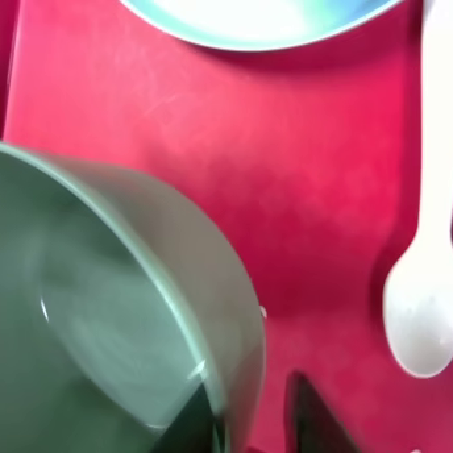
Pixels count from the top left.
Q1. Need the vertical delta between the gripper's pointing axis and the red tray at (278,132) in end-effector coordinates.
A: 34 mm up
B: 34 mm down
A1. A: 34 mm up

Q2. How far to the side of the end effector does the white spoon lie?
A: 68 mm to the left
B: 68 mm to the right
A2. B: 68 mm to the right

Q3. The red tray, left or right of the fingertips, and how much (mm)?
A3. 9 mm to the right

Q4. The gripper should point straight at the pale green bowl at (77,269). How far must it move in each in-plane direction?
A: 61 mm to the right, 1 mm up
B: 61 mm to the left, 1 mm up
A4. B: 61 mm to the left, 1 mm up

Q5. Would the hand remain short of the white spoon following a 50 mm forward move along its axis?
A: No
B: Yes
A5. B: Yes

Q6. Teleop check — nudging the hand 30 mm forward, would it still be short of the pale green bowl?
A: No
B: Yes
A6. B: Yes

